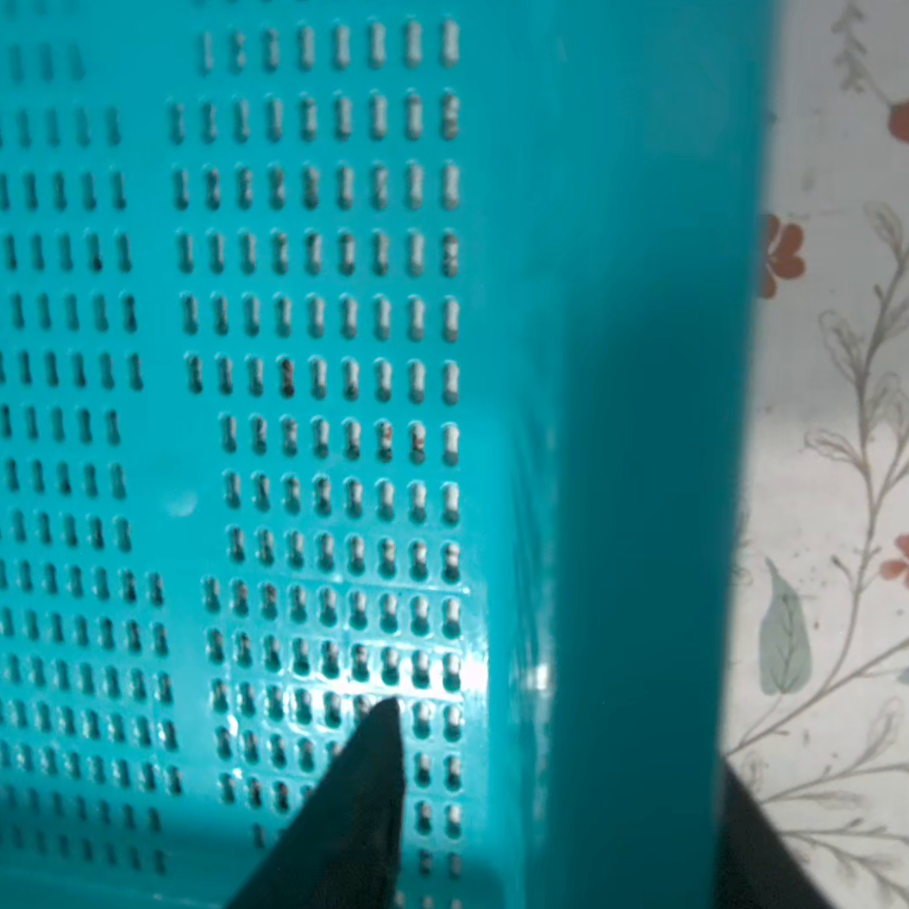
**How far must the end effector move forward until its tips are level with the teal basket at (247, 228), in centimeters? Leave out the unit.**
8.9

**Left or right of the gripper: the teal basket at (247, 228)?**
left

